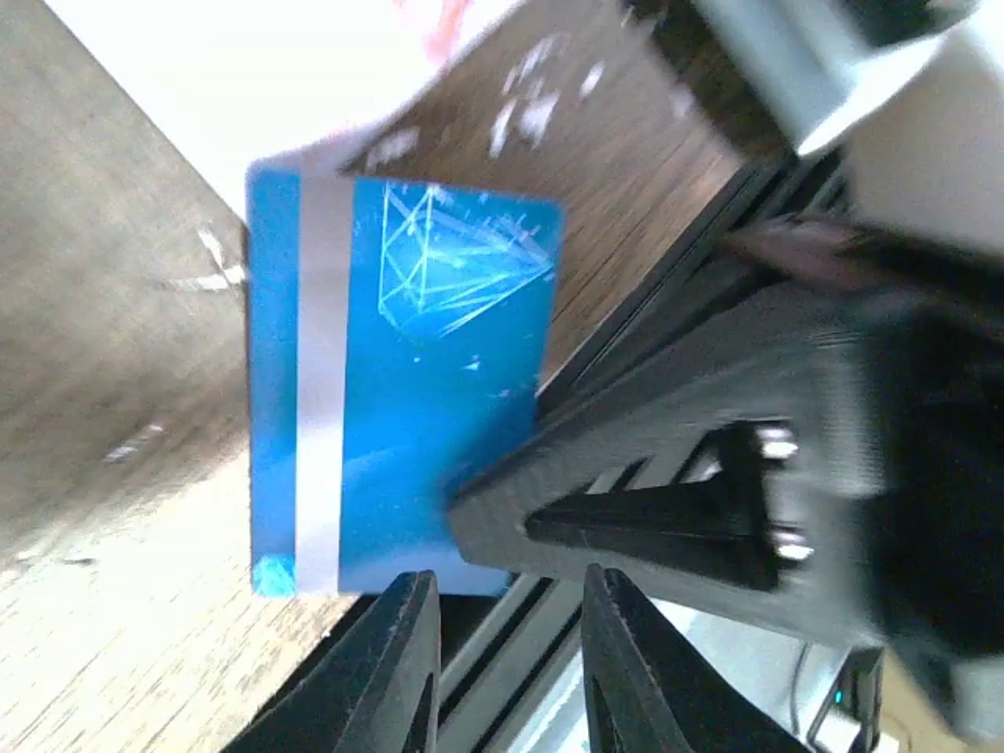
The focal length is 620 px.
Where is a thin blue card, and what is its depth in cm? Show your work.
Location: (402, 297)
Edge pixels: (250, 381), (537, 381)
Size in the image = 537 - 250 = 287 px
Physical size ≈ 5.3 cm
Distance from the camera = focal length × physical size / size in the image = 620 × 5.3 / 287 = 11.4 cm
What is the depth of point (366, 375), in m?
0.112
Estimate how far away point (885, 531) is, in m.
0.101
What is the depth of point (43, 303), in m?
0.090
